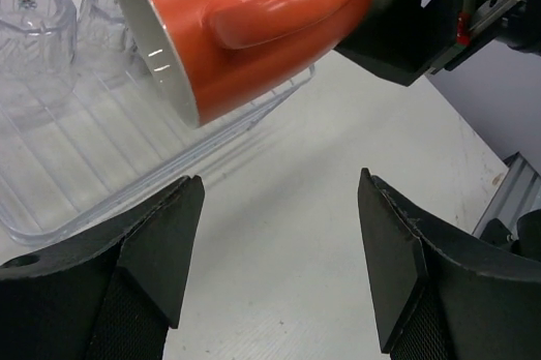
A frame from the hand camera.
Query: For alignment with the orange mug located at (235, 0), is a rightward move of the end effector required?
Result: No.
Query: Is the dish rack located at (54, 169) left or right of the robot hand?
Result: Left.
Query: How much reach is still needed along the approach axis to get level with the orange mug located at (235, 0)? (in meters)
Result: About 0.05 meters.
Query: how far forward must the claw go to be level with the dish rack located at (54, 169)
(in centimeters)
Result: About 14 centimeters.
